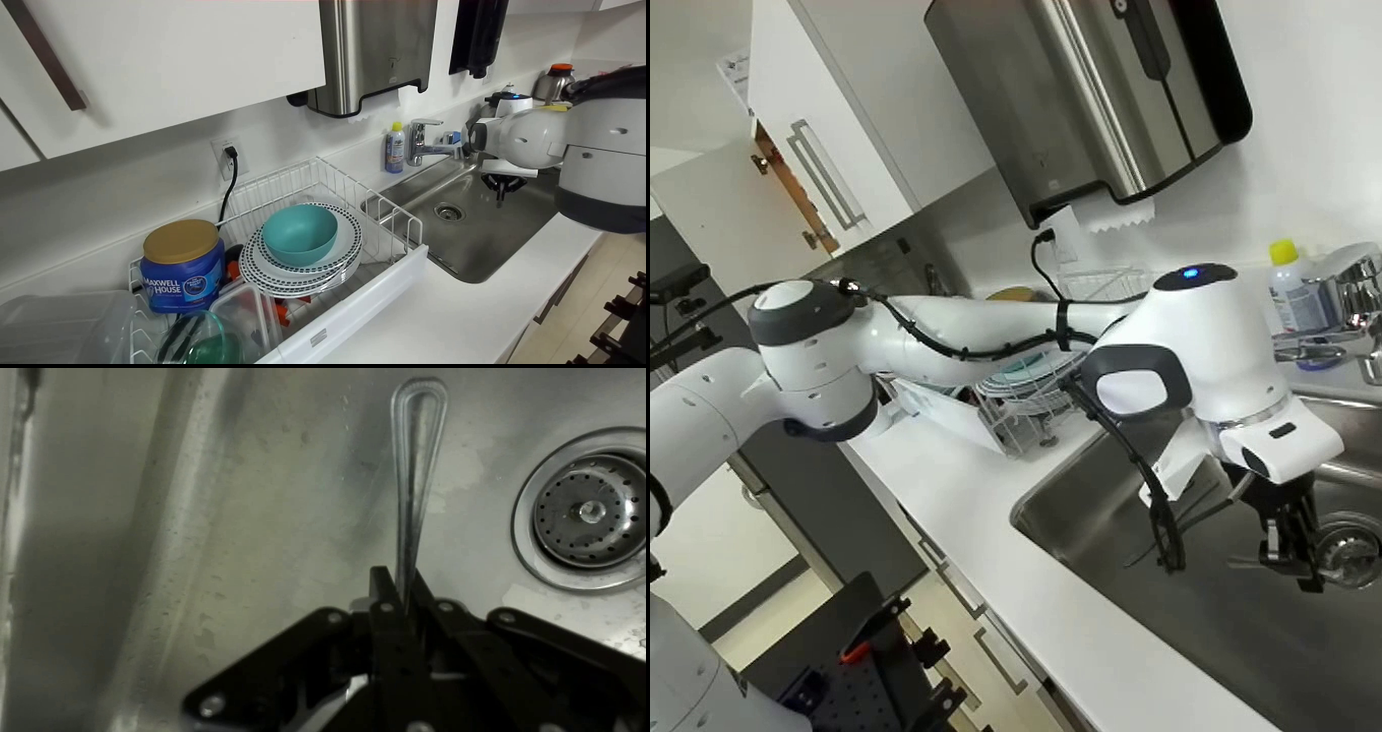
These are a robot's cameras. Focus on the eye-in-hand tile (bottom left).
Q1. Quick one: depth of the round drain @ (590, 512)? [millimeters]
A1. I'd say 254 mm.

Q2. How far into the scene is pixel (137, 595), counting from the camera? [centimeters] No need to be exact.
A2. Approximately 28 cm.

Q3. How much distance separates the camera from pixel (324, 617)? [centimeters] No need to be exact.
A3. Looks like 12 cm.

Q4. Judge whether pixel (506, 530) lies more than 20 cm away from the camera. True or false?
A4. true

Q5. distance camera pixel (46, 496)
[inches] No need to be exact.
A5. The camera is 6 in from pixel (46, 496).

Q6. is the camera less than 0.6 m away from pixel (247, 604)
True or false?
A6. true

